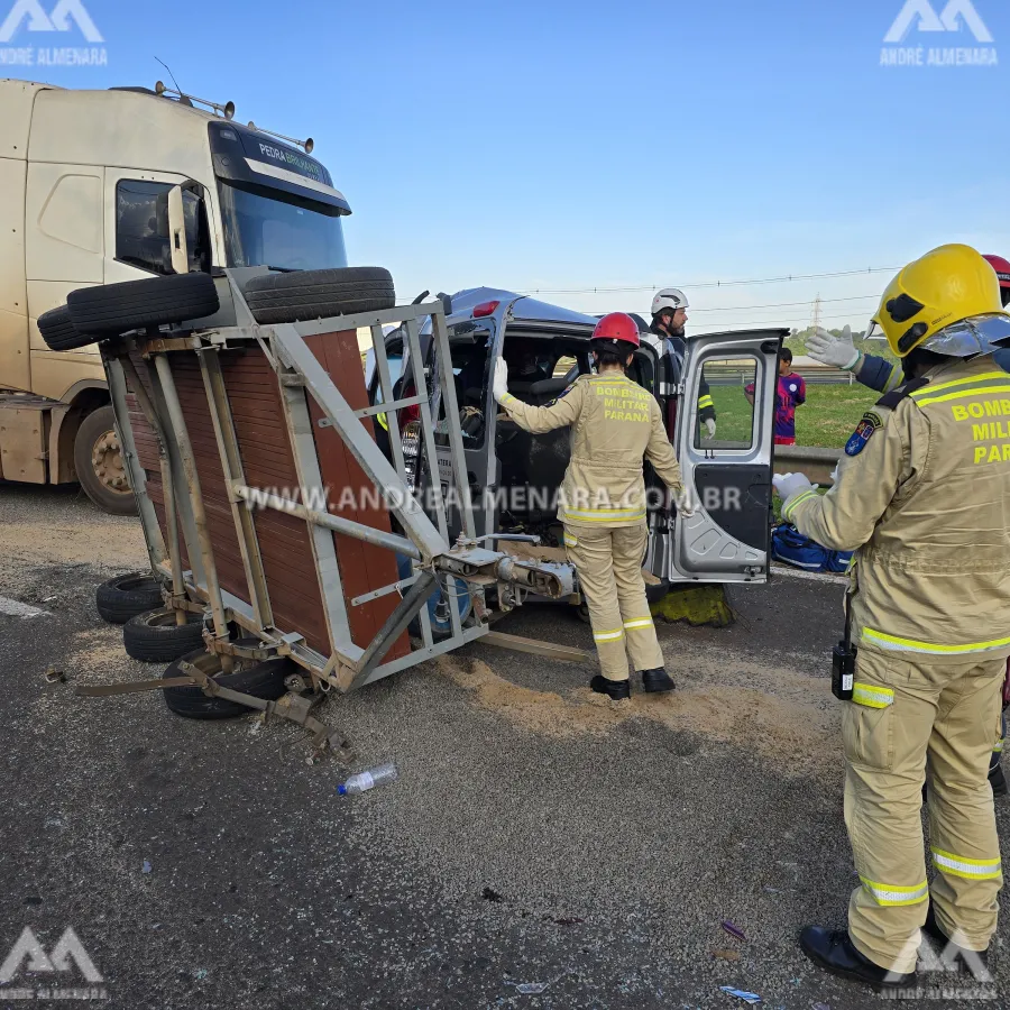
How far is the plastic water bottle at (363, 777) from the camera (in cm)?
303.5
